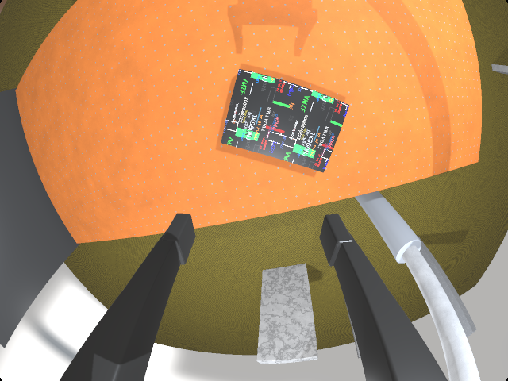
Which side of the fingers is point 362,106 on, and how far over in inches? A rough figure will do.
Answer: 7 inches to the right.
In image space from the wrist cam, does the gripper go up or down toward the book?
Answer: Up.
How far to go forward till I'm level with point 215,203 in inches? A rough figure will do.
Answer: 10 inches.
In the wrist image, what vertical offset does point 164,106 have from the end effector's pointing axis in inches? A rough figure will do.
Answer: 2 inches up.
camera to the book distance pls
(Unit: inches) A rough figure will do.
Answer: 11 inches.
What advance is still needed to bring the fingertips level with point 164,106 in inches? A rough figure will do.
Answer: 10 inches.
